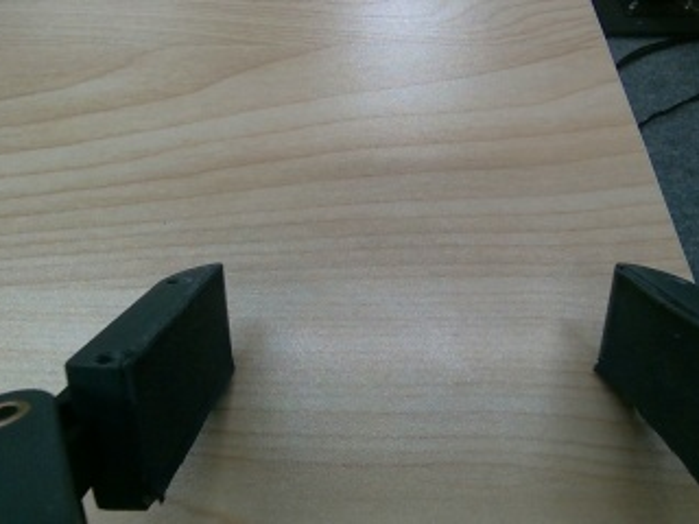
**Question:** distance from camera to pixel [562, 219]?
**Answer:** 0.117 metres

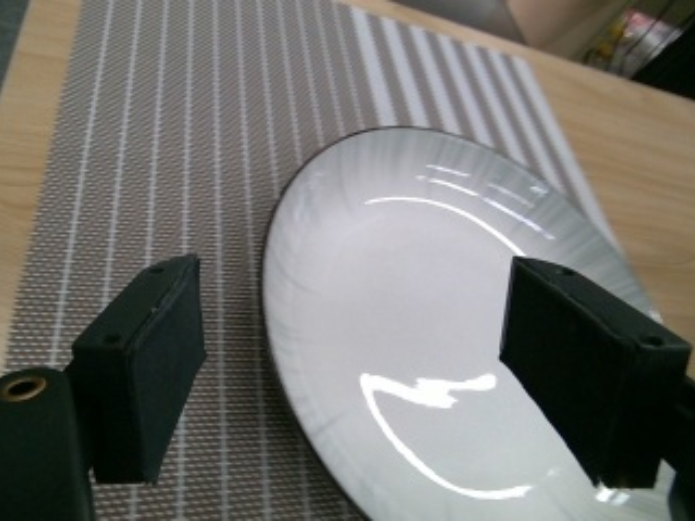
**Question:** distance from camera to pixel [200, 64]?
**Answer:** 0.221 metres

